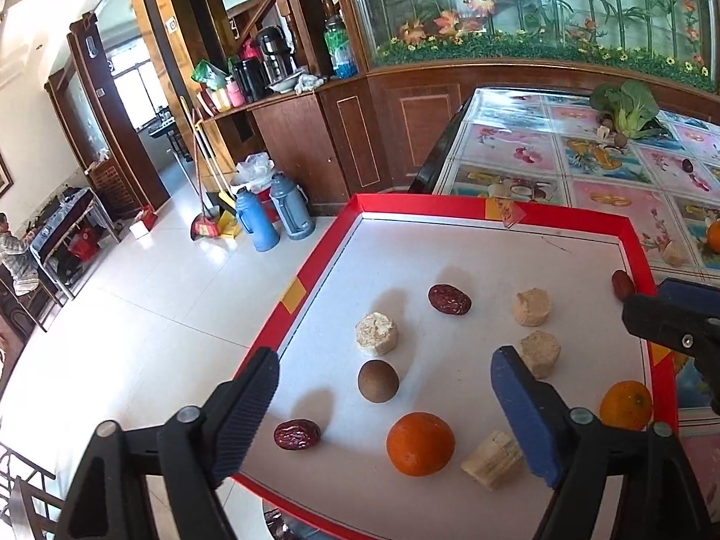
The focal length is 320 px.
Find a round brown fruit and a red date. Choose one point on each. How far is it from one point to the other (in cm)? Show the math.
Round brown fruit: at (377, 375), depth ≈ 16.1 cm
Red date: at (299, 433), depth ≈ 15.2 cm
Gap across the image ≈ 5.4 cm
Depth gap = 16.1 - 15.2 = 0.9 cm
Straight-line distance = √(gap across the image² + depth gap²) = √(5.4² + 0.9²) = 5.5 cm
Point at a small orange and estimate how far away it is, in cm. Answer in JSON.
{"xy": [419, 441], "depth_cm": 12.5}
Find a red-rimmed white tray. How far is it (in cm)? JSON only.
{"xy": [388, 247], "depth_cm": 26.7}
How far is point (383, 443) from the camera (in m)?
0.152
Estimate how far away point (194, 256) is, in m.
1.763
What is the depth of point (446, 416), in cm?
15.6
